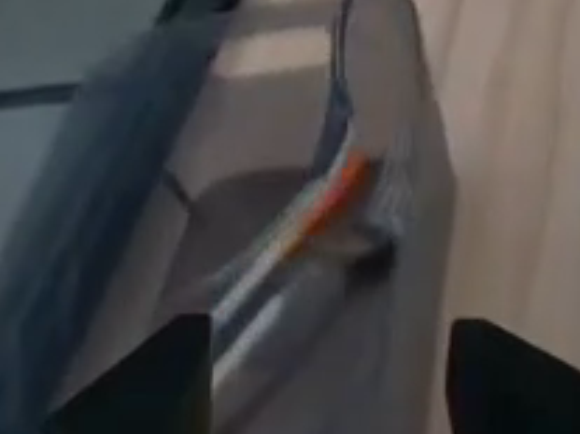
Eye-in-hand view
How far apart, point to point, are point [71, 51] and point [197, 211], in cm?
203.4
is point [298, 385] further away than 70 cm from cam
no
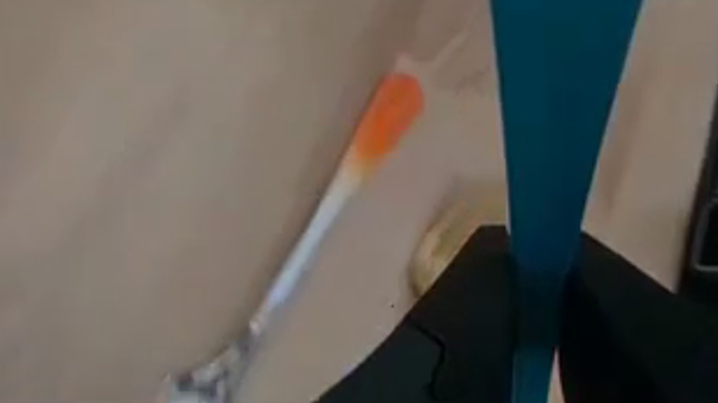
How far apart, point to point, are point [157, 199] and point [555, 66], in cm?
21.8
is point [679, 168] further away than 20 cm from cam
yes
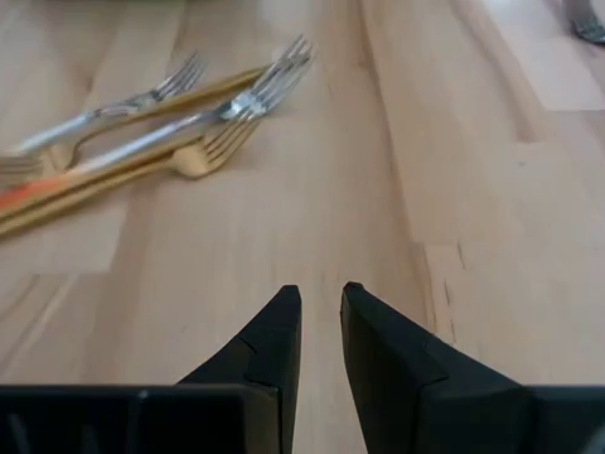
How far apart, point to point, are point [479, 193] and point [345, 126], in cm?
8.1
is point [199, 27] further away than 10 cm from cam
yes
